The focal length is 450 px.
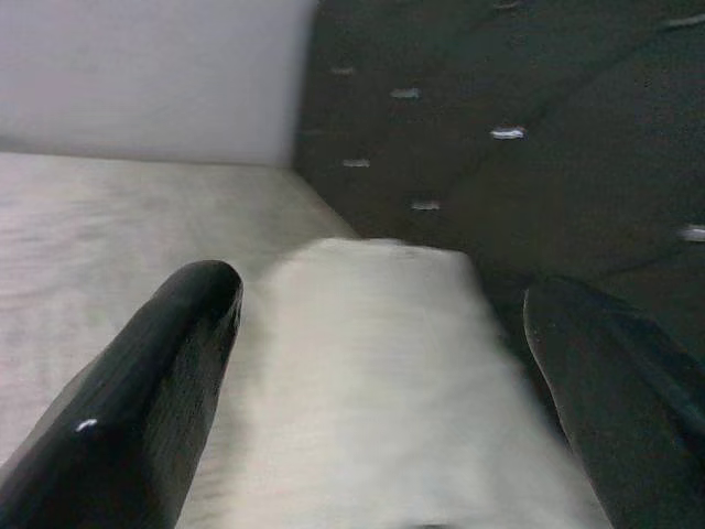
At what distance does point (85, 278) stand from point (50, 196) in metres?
0.32

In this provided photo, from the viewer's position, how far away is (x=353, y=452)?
35.7 cm

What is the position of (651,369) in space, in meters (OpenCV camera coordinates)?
(0.042, 0.015, 0.063)

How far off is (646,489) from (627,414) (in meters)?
0.01

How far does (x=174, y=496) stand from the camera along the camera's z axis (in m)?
0.07

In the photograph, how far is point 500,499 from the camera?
343mm

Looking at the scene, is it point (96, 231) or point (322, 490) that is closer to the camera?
point (322, 490)

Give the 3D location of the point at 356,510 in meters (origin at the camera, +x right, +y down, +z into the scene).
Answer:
(-0.001, 0.182, 0.325)

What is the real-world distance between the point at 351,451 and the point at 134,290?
0.47 metres

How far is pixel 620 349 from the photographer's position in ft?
0.22

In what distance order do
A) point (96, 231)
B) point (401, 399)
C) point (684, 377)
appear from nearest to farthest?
point (684, 377), point (401, 399), point (96, 231)

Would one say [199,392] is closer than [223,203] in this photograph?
Yes

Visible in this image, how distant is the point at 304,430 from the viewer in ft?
1.30

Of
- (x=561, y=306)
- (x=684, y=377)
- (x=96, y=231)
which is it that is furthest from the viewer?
(x=96, y=231)

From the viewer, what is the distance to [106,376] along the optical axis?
61mm

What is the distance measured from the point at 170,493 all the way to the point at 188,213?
0.93 m

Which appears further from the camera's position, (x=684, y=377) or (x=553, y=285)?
(x=553, y=285)

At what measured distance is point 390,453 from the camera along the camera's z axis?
0.36 m

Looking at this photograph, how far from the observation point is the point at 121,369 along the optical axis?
0.204 ft

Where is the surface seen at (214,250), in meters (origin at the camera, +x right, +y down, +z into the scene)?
(-0.264, -0.023, 0.821)

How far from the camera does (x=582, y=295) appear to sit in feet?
0.27

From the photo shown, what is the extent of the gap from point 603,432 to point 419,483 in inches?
11.71

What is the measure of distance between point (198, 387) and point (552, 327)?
6.8 cm
